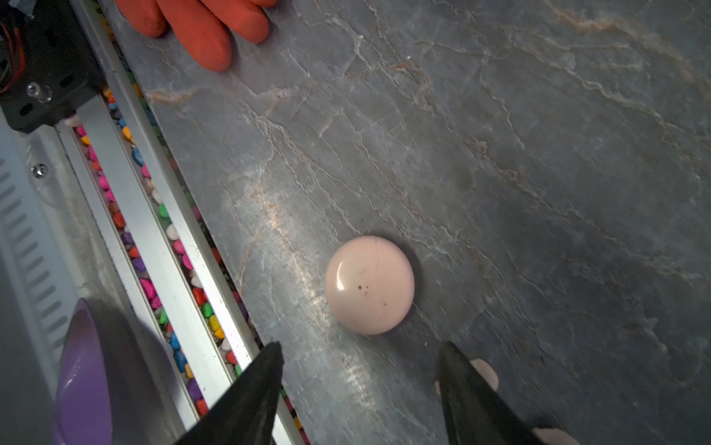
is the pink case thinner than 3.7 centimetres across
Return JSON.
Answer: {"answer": false}
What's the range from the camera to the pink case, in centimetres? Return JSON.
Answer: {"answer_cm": 13.0}
